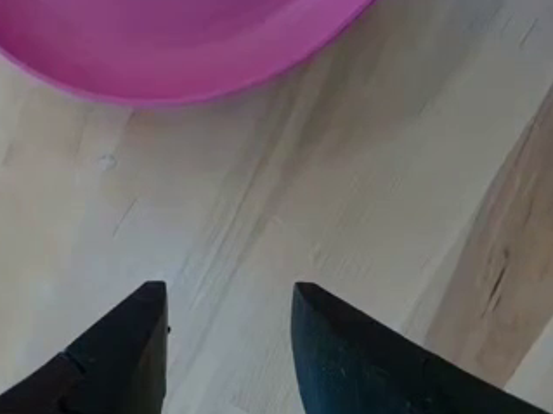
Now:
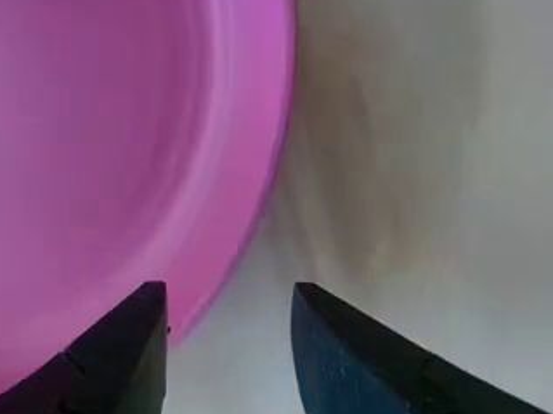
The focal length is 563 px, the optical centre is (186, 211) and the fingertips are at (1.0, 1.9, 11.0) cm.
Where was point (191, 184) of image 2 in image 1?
[263, 31]
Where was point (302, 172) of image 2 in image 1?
[320, 73]
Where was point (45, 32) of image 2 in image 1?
out of view
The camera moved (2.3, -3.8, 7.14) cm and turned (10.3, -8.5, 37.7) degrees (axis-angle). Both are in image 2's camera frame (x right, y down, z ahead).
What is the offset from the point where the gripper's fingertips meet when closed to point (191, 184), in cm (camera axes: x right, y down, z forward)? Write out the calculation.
Match in image 1: (263, 31)
Lens distortion: small
Corrected for the turn = (263, 31) rotated by (-10.3, 8.5, -37.7) degrees = (246, 94)
Disparity in y = 94 - 184 = -90 px
Pixels from centre = 94 - 211 = -117 px
Depth = (focal length * move down - pixels from centre * move ahead) / disparity = (563 * (-3.8) - (-117) * 7.14) / (-90) = (-2139.4 - (-835.38)) / (-90) = -1304.02 / (-90) = 14.5 cm
Right of the camera = (x - centre x) * depth / focal length = (191 - 186) * 14.5 / 563 = 0.1 cm
Down from the camera = (y - centre y) * depth / focal length = (184 - 211) * 14.5 / 563 = -0.7 cm
From the fingertips = (right, down, depth) - fingertips = (0.1, -0.7, 14.5) - (1.0, 1.9, 11.0) = (-0.9, -2.6, 3.5) cm
Between the fingers? no
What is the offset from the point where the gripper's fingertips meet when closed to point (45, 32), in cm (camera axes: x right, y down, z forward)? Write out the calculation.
Match in image 1: out of view, so can't triangulate
Depth by eye: about 15.0 cm
Right of the camera = (x - centre x) * depth / focal length = (45 - 186) * 15.0 / 563 = -3.8 cm
Down from the camera = (y - centre y) * depth / focal length = (32 - 211) * 15.0 / 563 = -4.8 cm
From the fingertips = (right, down, depth) - fingertips = (-3.8, -4.8, 15.0) - (1.0, 1.9, 11.0) = (-4.8, -6.7, 4.0) cm
Between the fingers? no
